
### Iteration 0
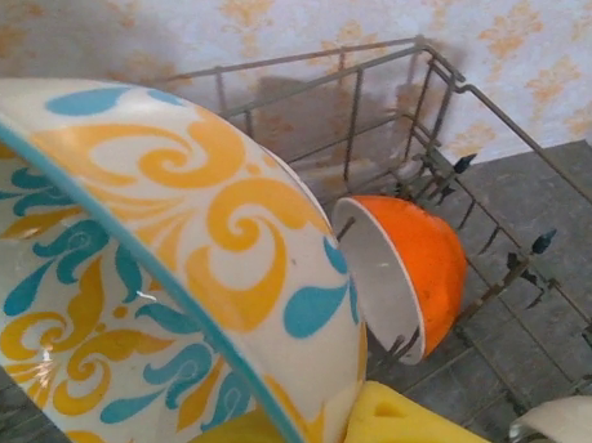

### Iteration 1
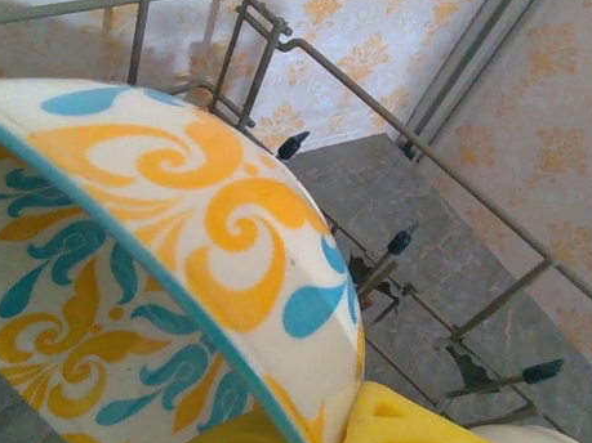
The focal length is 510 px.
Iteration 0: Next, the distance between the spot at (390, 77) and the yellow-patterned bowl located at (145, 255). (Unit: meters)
Approximately 0.376 meters
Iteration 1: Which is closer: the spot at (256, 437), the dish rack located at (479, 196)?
The spot at (256, 437)
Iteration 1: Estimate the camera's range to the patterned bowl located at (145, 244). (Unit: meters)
Approximately 0.056 meters
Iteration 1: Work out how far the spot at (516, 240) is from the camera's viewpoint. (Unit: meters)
Approximately 0.520 meters
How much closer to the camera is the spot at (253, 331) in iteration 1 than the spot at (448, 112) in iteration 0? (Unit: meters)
0.390 meters
